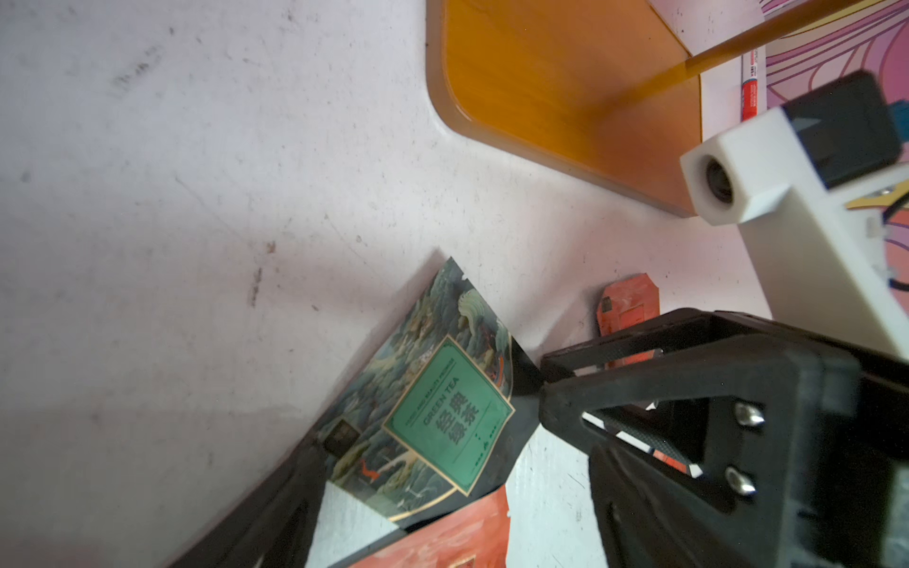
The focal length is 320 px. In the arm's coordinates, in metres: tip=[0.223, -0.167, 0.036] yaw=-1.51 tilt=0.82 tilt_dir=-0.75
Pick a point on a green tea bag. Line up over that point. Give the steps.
Green tea bag: at (443, 409)
Where the gripper would land: (418, 435)
Offset right in the picture ~ 0.010 m
Offset up in the picture ~ 0.006 m
Picture right, in the arm's axes = (cos(yaw), sin(yaw)) = (cos(-1.51), sin(-1.51)) = (0.061, -0.998)
Picture up, in the arm's axes = (-sin(yaw), cos(yaw)) = (0.998, 0.061)
Move = offset right * picture right + offset up * picture up = 0.010 * (0.061, -0.998) + 0.006 * (0.998, 0.061) = (0.007, -0.010) m
Goal = tip + move = (0.223, -0.167) + (0.007, -0.010) = (0.230, -0.177) m
Length of the move = sqrt(0.007**2 + (-0.010)**2) = 0.012 m
Lined up before the move (within 0.02 m)? 0.012 < 0.02, so yes
